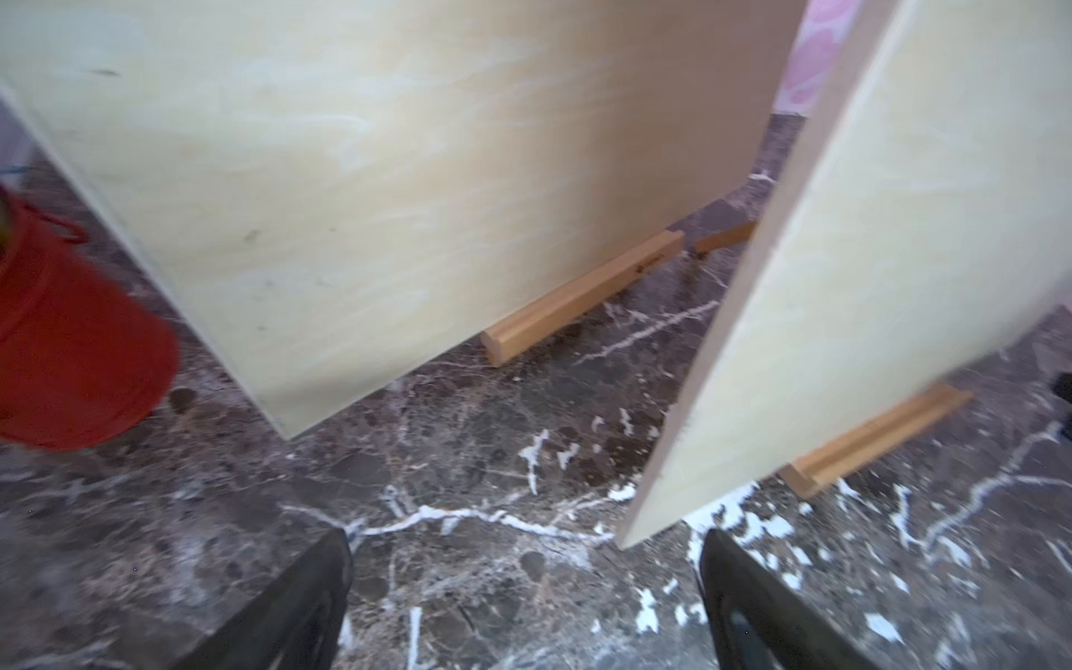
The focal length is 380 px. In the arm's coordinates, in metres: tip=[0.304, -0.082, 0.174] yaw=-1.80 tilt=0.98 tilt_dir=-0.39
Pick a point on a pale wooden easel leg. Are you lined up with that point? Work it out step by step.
Pale wooden easel leg: pixel (865, 443)
Spot straight below the gripper: (464, 548)
Gap right in the image ~ 0.273 m
Gap up in the image ~ 0.061 m
Image right, in the arm's axes = (cos(yaw), sin(yaw)) = (cos(-1.80), sin(-1.80)) = (-0.227, -0.974)
Image up, in the arm's axes = (-sin(yaw), cos(yaw)) = (0.974, -0.227)
Move = gap right * image right + gap up * image up = 0.273 * (-0.227, -0.974) + 0.061 * (0.974, -0.227) = (-0.003, -0.280) m
Goal = tip + move = (0.304, -0.082) + (-0.003, -0.280) = (0.301, -0.362) m
Length of the move = sqrt((-0.003)**2 + (-0.280)**2) = 0.280 m
Lined up (within 0.02 m)? 0.280 >= 0.02, so no
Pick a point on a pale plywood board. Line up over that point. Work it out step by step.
Pale plywood board: pixel (363, 171)
Spot straight below the gripper: (464, 548)
Gap right in the image ~ -0.065 m
Gap up in the image ~ 0.128 m
Image right, in the arm's axes = (cos(yaw), sin(yaw)) = (cos(-1.80), sin(-1.80)) = (-0.227, -0.974)
Image up, in the arm's axes = (-sin(yaw), cos(yaw)) = (0.974, -0.227)
Move = gap right * image right + gap up * image up = -0.065 * (-0.227, -0.974) + 0.128 * (0.974, -0.227) = (0.139, 0.034) m
Goal = tip + move = (0.304, -0.082) + (0.139, 0.034) = (0.443, -0.048) m
Length of the move = sqrt(0.139**2 + 0.034**2) = 0.143 m
Lined up already (within 0.02 m)? 0.143 >= 0.02, so no
